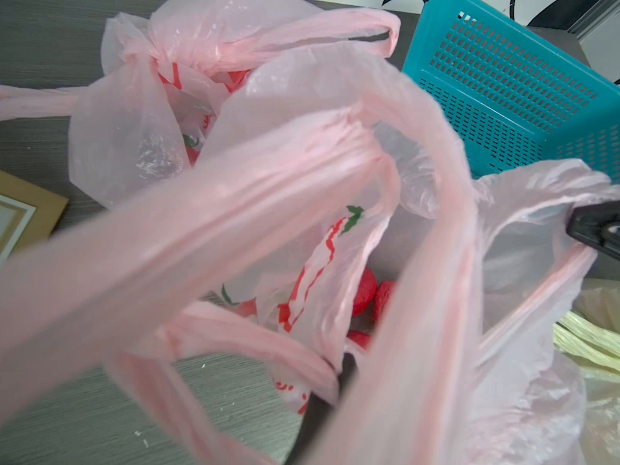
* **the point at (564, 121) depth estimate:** 0.419 m
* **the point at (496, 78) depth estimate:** 0.411 m
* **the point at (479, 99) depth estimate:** 0.442 m
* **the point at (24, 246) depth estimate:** 0.258 m
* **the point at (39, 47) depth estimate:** 0.324 m
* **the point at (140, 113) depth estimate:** 0.201 m
